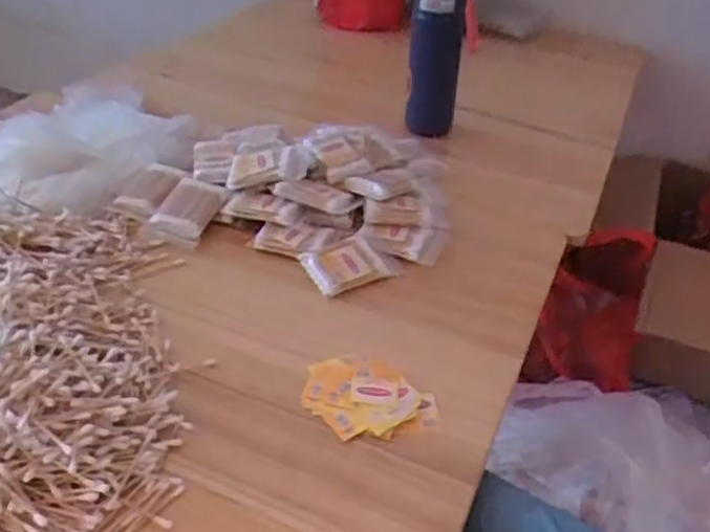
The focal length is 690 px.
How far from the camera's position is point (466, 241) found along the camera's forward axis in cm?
75.8

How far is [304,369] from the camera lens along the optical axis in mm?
597

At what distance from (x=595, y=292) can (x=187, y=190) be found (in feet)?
2.466

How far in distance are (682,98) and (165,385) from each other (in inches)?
43.15

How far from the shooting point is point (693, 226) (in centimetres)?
133.9

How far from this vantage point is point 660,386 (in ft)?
4.291

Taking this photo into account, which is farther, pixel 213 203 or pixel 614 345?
pixel 614 345

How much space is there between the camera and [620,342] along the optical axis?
49.76 inches

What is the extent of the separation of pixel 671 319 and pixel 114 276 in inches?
35.18

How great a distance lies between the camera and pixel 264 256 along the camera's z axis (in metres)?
0.720

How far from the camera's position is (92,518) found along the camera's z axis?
46.1 cm

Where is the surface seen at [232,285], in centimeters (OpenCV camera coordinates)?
(-11.8, 1.9, 66.7)

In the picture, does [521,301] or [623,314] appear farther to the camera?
[623,314]

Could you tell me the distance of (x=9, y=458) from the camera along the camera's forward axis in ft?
1.495

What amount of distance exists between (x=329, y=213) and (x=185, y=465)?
0.328m

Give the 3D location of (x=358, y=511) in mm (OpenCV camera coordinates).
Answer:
(2, 174, 490)

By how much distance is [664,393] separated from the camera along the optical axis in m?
1.306

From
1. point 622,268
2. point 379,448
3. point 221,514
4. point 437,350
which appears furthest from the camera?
point 622,268

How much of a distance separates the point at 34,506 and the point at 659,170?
115.3 centimetres

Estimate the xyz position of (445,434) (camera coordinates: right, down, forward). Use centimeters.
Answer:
(7.2, 13.4, 55.3)

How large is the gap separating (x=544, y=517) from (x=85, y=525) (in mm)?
320

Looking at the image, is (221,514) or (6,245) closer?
(221,514)

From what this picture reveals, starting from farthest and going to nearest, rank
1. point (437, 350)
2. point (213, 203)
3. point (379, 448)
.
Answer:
1. point (213, 203)
2. point (437, 350)
3. point (379, 448)
